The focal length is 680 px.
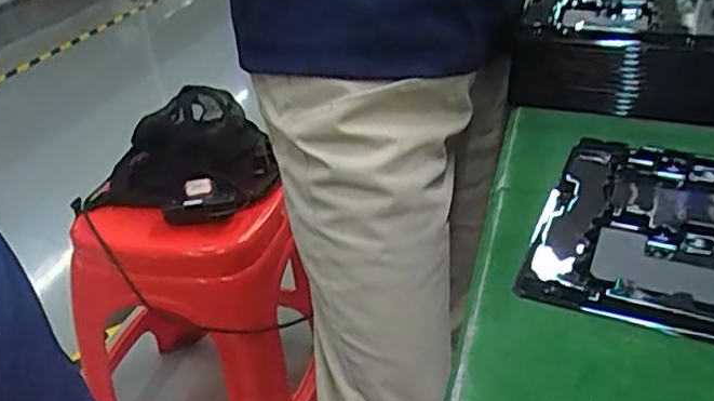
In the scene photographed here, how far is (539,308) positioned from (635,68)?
1.051 feet

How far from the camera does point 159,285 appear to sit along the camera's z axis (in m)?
0.971

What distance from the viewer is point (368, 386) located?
676mm

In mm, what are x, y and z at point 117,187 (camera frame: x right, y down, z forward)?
(-365, -20, 1045)

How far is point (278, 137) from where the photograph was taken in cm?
64.2

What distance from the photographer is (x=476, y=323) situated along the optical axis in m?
0.404

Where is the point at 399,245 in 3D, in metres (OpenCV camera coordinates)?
(0.039, 0.042, 0.632)

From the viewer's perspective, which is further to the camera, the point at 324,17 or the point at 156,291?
the point at 156,291

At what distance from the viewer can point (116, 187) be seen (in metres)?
1.046

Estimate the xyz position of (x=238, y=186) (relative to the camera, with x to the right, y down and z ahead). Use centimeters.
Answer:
(-17.5, -2.1, 101.2)

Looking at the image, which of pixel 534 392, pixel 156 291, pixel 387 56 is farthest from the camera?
pixel 156 291

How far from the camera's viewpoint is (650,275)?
1.410 ft

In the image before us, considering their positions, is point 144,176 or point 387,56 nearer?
point 387,56

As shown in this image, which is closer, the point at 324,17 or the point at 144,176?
the point at 324,17

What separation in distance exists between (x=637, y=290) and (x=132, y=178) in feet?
2.681

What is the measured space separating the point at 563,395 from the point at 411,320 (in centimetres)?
31.1

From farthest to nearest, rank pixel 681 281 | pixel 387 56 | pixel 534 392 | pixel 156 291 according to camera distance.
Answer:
pixel 156 291
pixel 387 56
pixel 681 281
pixel 534 392

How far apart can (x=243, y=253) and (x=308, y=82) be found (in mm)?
461

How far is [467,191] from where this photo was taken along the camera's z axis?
80.6 cm

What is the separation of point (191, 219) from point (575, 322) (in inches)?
27.51

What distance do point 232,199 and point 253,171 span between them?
0.115m

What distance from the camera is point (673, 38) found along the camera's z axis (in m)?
0.618

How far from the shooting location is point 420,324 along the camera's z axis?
66.1 cm
